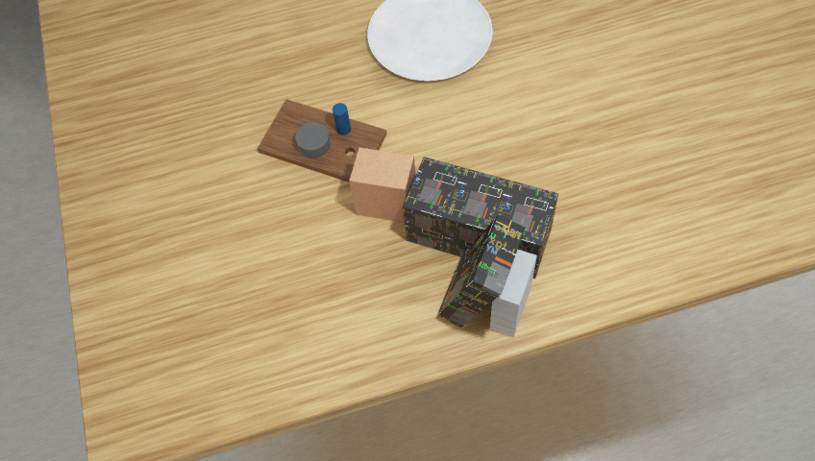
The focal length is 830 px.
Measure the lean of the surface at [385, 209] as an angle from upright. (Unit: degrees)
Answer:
0 deg
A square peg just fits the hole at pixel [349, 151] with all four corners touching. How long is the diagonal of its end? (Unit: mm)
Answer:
15 mm
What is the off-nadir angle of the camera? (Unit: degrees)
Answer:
29 deg
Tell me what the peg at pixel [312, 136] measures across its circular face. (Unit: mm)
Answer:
46 mm
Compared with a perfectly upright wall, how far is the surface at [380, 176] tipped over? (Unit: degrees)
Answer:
90 deg
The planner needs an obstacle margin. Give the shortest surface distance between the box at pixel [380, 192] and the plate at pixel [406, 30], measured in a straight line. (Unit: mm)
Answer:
174 mm
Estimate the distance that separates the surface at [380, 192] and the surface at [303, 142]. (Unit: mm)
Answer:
159 mm
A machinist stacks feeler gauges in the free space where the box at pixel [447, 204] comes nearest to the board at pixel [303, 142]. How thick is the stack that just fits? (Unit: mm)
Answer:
88 mm
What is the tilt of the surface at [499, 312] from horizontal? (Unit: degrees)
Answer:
90 deg
